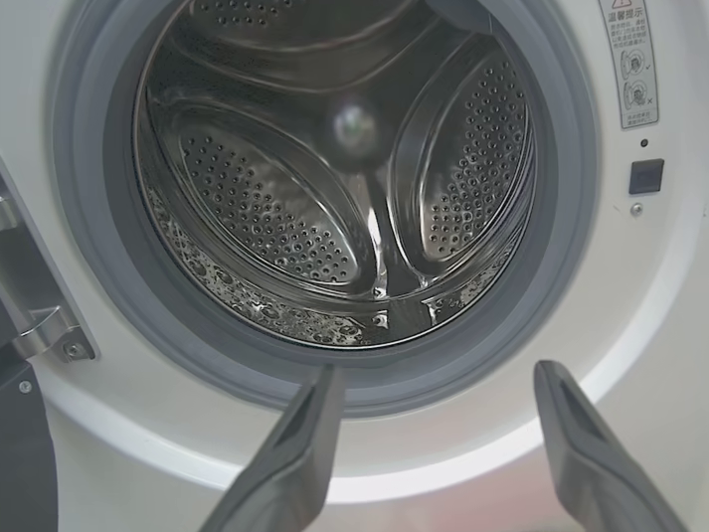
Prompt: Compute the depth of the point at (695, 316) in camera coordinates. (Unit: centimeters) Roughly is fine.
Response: 31 centimeters

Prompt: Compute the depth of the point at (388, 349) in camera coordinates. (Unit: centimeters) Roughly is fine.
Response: 38 centimeters

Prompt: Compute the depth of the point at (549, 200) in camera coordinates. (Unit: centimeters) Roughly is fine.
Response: 31 centimeters

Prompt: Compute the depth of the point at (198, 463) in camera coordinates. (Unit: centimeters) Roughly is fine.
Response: 37 centimeters

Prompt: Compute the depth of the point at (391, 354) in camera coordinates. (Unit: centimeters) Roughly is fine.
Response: 37 centimeters

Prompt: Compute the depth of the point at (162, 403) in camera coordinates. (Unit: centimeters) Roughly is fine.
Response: 37 centimeters

